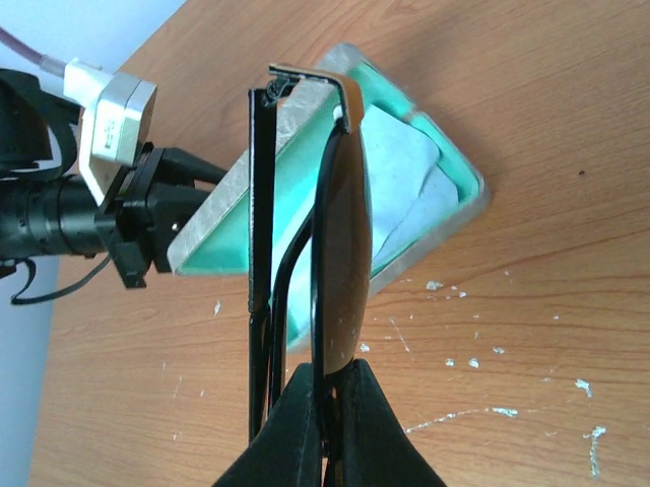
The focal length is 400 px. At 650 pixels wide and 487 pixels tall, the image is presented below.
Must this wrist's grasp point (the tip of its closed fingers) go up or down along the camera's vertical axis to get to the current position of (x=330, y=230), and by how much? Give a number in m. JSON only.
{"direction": "up", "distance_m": 0.035}

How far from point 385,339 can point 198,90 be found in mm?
342

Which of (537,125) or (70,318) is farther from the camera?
(70,318)

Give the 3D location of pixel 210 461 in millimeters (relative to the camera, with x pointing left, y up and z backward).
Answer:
(88, -170, -305)

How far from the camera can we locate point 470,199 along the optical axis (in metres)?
0.199

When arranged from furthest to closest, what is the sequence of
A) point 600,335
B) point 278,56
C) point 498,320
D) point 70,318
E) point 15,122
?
point 70,318 > point 278,56 > point 15,122 > point 498,320 > point 600,335

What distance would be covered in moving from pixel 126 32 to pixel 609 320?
2.224 ft

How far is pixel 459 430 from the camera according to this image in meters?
0.191

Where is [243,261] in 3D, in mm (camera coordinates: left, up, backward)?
(49, -12, -240)

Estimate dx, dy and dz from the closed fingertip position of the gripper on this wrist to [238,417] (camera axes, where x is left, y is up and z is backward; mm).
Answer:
(66, -98, -199)

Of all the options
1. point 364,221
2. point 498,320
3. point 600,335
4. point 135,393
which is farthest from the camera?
point 135,393

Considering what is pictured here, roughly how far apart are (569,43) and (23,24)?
0.694 m

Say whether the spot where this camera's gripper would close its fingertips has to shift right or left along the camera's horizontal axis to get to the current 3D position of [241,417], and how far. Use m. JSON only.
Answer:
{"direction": "left", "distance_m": 0.063}

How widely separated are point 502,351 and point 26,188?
0.310 m

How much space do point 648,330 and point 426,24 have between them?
0.671 ft

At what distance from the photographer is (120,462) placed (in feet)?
1.293

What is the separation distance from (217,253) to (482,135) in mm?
159

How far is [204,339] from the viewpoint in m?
0.339

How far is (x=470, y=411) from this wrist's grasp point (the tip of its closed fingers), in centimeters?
12.6

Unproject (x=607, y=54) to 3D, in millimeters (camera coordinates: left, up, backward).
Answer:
(-129, 85, -178)

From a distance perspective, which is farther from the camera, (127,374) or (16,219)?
(127,374)

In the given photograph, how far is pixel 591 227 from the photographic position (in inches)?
6.72

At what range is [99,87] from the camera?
0.723ft

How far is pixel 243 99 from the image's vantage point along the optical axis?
1.200 feet

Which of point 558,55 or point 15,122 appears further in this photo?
point 15,122

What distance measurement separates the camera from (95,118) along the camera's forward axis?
21.7 centimetres

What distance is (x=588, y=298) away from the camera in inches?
6.56
